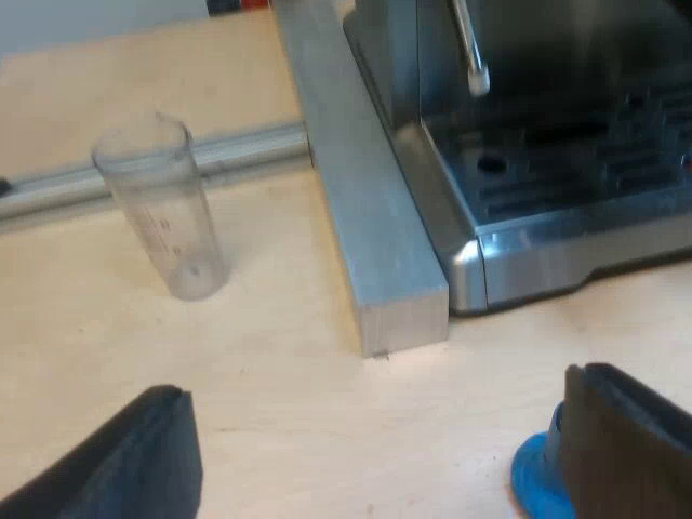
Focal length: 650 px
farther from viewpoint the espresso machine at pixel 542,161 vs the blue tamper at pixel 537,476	the espresso machine
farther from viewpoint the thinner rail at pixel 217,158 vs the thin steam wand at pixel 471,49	the thinner rail
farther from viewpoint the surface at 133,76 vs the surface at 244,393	the surface at 133,76
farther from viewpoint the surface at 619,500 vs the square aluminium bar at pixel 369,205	the square aluminium bar at pixel 369,205
